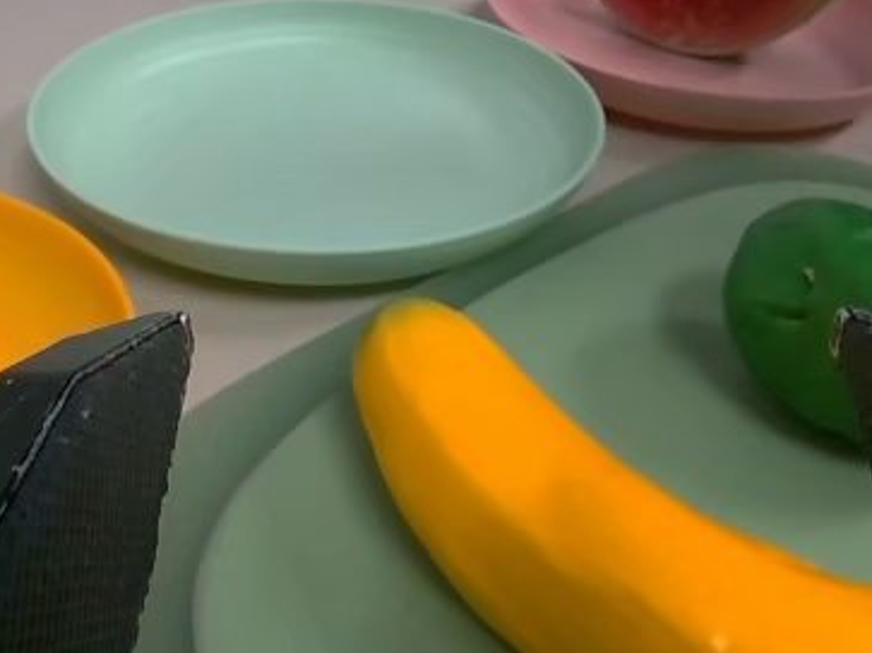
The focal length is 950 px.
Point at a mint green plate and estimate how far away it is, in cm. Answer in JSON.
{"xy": [303, 138], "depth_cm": 35.0}
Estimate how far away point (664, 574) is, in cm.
15.7
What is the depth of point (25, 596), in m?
0.06
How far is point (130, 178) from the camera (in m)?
0.31
